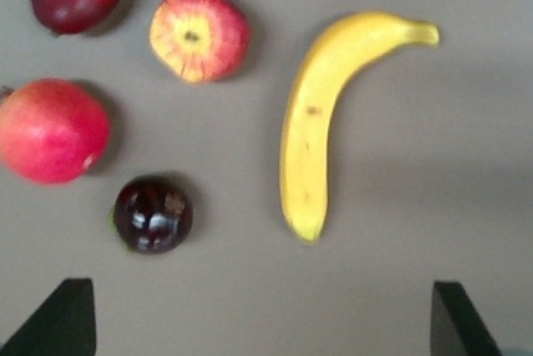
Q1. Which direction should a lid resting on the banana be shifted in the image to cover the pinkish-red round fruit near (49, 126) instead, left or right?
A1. left

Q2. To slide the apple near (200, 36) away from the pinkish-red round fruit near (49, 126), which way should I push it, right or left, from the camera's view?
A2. right

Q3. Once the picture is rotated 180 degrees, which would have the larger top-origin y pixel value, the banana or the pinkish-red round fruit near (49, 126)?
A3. the banana

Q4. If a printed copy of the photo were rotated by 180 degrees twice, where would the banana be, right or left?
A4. right

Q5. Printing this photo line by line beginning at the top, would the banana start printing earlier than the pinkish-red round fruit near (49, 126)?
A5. yes

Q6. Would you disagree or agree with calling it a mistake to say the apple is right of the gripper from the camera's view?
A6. agree

